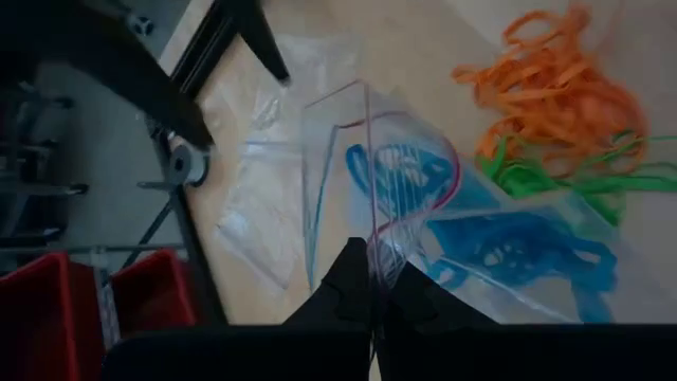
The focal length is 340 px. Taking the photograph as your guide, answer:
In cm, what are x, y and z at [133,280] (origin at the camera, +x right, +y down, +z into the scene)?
(-83.7, 35.3, 137.2)

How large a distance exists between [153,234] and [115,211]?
0.653 metres

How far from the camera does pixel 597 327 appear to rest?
0.036m

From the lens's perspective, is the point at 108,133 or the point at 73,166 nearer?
the point at 108,133

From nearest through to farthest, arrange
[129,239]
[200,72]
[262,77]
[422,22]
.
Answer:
[422,22], [262,77], [200,72], [129,239]

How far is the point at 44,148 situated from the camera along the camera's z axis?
349.5cm

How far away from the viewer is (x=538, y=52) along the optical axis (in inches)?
10.60

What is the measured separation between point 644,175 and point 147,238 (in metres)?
2.529

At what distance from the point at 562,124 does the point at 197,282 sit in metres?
0.499

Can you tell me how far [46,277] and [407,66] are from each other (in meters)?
1.359

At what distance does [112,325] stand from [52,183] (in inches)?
129.70

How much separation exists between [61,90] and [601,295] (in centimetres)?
488.2

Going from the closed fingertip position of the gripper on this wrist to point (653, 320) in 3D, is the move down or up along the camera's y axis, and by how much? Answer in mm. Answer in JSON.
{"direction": "down", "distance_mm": 64}

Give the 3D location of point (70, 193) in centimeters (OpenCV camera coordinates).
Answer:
(-245.5, -0.4, 307.2)

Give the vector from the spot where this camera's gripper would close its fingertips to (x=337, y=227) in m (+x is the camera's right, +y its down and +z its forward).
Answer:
(-0.013, 0.019, 0.278)

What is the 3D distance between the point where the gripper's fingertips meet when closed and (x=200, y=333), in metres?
0.079

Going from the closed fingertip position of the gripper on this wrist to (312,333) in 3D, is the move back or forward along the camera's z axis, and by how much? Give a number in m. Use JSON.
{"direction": "back", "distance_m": 0.074}

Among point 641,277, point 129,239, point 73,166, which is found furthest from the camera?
point 73,166

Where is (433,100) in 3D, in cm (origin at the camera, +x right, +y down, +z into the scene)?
(9.0, -9.1, 33.2)

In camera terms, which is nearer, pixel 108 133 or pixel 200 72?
pixel 200 72

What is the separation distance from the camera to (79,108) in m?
3.361

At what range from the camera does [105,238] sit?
8.756ft

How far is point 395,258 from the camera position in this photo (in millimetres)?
90

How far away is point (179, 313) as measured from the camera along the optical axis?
4.454 ft

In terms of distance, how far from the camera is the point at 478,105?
0.305 metres

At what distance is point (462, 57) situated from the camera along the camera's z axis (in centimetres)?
31.9

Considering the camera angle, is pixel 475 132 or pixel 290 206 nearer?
pixel 475 132
